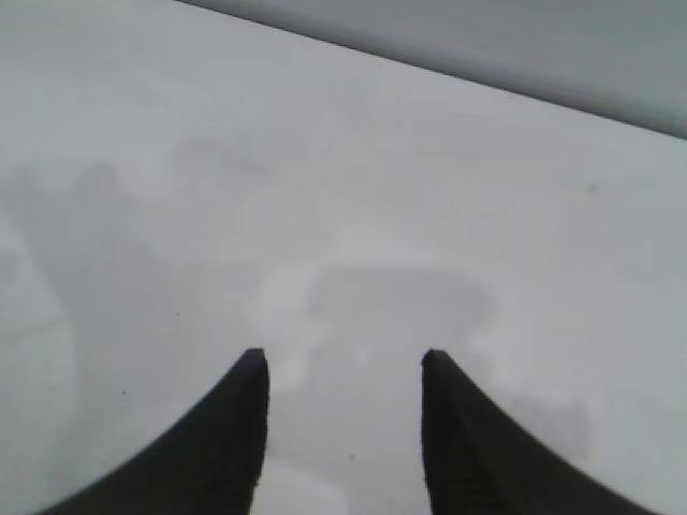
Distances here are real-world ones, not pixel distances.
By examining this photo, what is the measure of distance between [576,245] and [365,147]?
0.413 ft

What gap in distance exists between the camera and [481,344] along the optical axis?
28.0cm

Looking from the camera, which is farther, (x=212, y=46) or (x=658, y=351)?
(x=212, y=46)

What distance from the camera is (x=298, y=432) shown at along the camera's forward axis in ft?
0.911

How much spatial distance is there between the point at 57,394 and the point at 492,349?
0.749 feet

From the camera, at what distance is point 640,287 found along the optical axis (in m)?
0.281

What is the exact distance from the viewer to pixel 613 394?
0.882ft

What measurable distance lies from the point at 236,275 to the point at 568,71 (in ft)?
0.758

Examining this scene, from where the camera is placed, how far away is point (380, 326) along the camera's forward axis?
28.7 centimetres

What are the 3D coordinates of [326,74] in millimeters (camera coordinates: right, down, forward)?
(-12, -104, 337)

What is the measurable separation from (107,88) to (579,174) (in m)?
0.281

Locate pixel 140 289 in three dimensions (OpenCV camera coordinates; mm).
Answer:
(-114, 24, 304)

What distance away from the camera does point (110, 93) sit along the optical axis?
13.33 inches

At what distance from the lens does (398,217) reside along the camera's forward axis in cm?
30.2

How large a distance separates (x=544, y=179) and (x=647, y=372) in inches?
4.33

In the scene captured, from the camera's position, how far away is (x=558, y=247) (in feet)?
0.951

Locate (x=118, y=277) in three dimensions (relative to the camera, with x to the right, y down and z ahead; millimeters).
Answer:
(-126, 18, 306)

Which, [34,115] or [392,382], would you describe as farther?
[34,115]

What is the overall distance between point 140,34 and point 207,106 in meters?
0.072

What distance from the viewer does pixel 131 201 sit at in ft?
1.041

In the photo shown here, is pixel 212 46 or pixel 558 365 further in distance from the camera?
pixel 212 46
